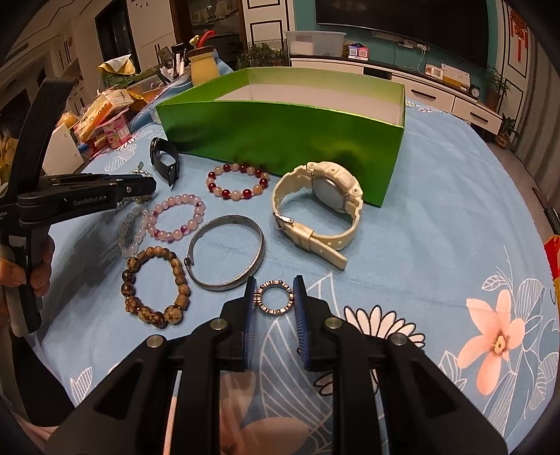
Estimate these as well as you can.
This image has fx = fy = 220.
From the lens, the spot at <301, 270> is about 139mm away.
From the lens, the spot at <216, 212> is about 179mm away.
From the lens, the spot at <277, 355> is about 105mm away.
From the lens, the spot at <209, 293> is about 133mm away.
